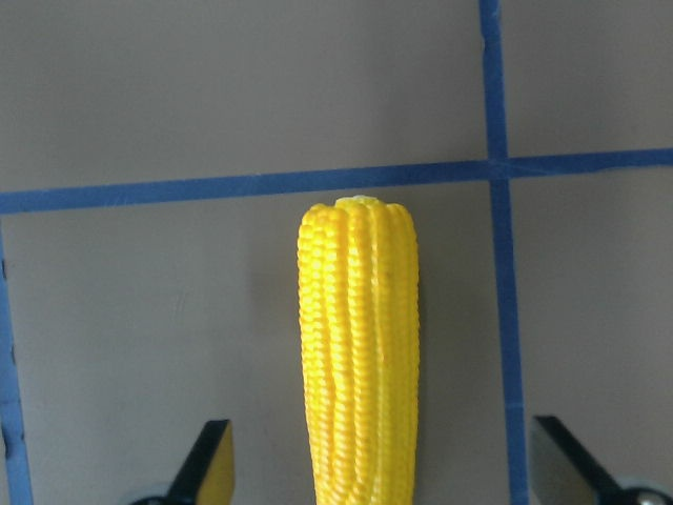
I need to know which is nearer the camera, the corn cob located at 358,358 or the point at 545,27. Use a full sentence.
In the comparison between the corn cob located at 358,358 and the point at 545,27, the closer to the camera is the corn cob located at 358,358.
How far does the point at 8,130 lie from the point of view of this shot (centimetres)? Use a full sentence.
In this image, the depth of the point at 8,130 is roughly 21.8 cm.
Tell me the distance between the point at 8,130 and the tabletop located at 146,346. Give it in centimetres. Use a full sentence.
The straight-line distance between the point at 8,130 and the tabletop located at 146,346 is 11.5 cm.
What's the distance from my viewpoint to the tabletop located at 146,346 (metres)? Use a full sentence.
Along the camera's viewing axis, the tabletop located at 146,346 is 0.228 m out.
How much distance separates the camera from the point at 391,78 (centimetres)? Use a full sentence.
The camera sees the point at 391,78 at a depth of 22.8 cm.
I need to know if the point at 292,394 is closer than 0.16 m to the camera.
no
